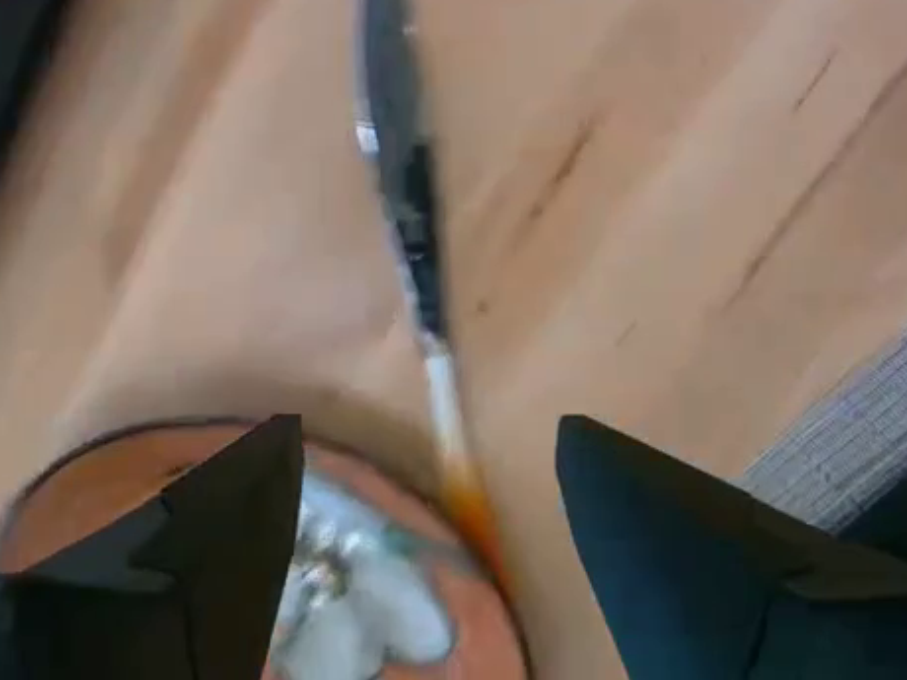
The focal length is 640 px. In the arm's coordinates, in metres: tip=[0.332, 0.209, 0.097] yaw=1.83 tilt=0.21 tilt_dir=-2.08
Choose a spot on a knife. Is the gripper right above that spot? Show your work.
Knife: pixel (411, 286)
Spot straight below the gripper: (450, 331)
Offset right in the picture ≈ -0.014 m
Offset up in the picture ≈ 0.015 m
Picture right, in the arm's axes = (cos(yaw), sin(yaw)) = (cos(1.83), sin(1.83)) = (-0.256, 0.967)
Picture up, in the arm's axes = (-sin(yaw), cos(yaw)) = (-0.967, -0.256)
Move = offset right · picture right + offset up · picture up = -0.014 · (-0.256, 0.967) + 0.015 · (-0.967, -0.256) = (-0.011, -0.017) m
Target = tip + move = (0.332, 0.209) + (-0.011, -0.017) = (0.321, 0.192) m
Distance to move = √((-0.011)² + (-0.017)²) = 0.02025 m
Lined up (within 0.02 m)? 0.02025 ≥ 0.02, so no
